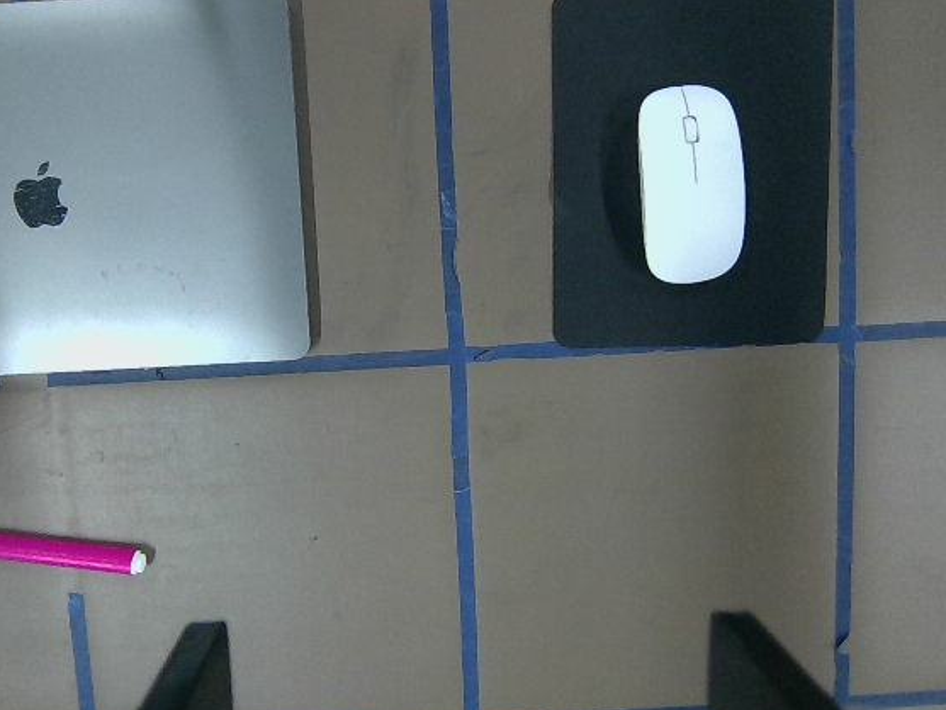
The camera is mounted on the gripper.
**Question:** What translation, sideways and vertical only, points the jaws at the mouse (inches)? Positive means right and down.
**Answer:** (5.7, -6.0)

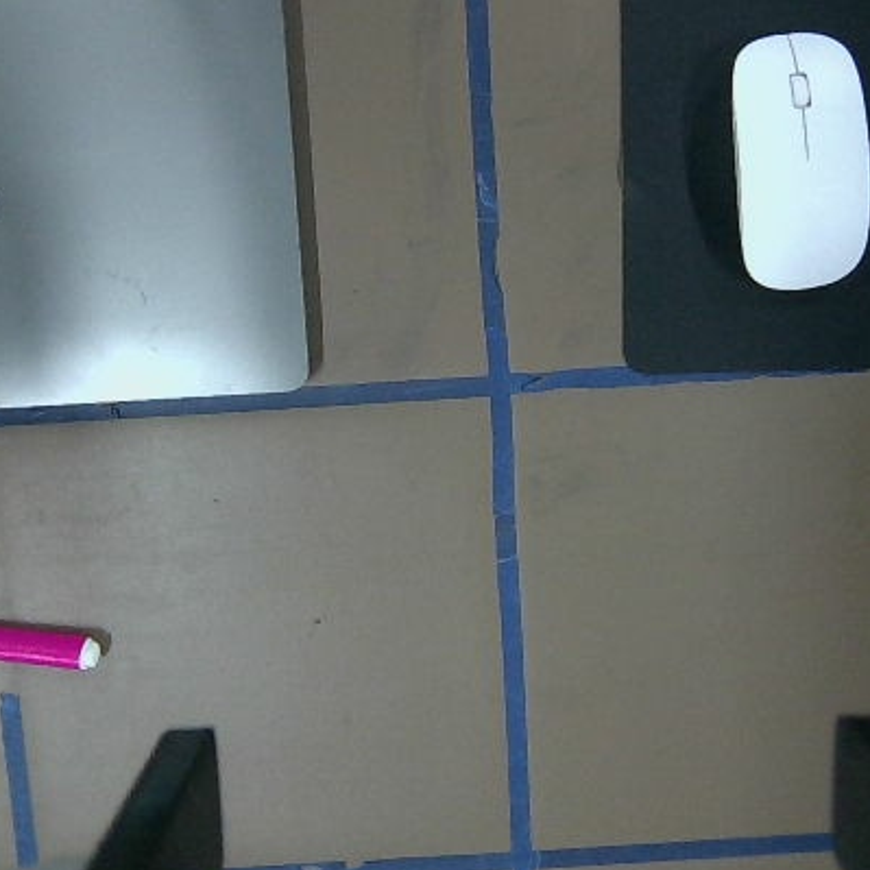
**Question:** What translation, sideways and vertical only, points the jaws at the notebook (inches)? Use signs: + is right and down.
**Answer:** (-8.0, -4.8)

